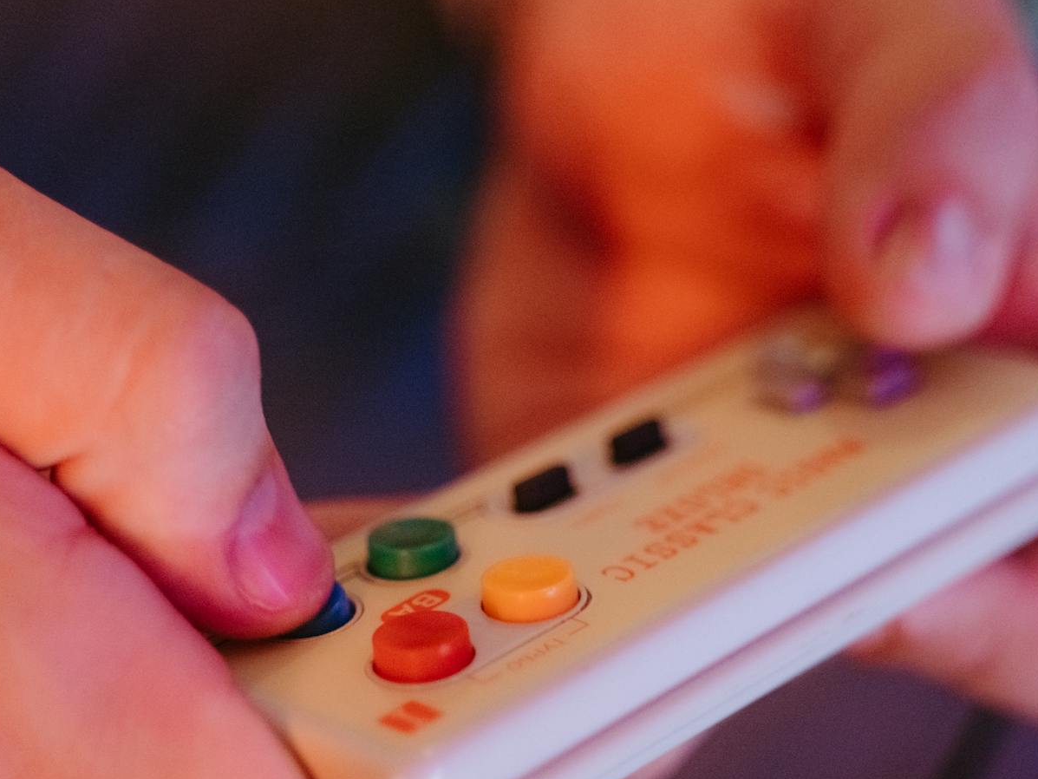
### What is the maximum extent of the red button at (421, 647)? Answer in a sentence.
The true length of the red button at (421, 647), not its pixel size, is 1.0 cm.

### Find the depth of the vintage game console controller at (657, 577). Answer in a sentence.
In camera coordinates, the vintage game console controller at (657, 577) has a depth of 23.6 cm.

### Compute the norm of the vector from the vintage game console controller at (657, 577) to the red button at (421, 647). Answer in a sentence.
The Euclidean distance from the vintage game console controller at (657, 577) to the red button at (421, 647) measures 3.0 cm.

